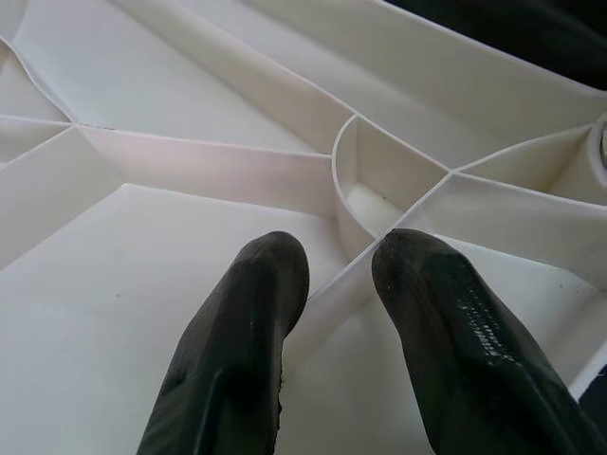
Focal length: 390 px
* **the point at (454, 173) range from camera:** 0.12m
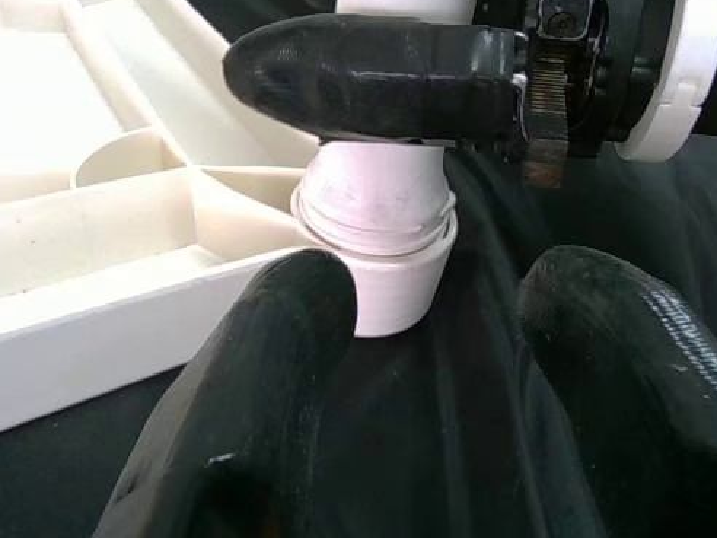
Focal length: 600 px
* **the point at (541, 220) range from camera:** 0.25m
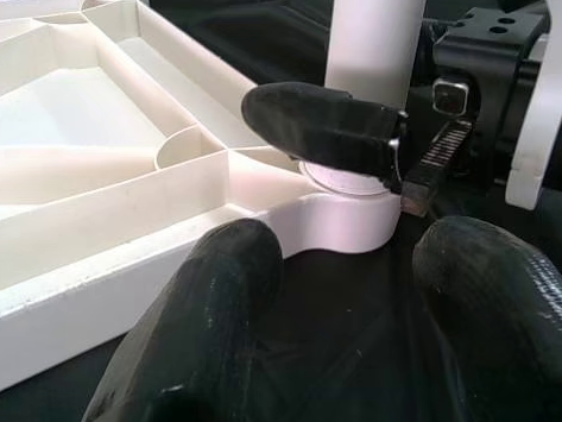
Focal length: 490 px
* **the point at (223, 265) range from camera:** 0.08m
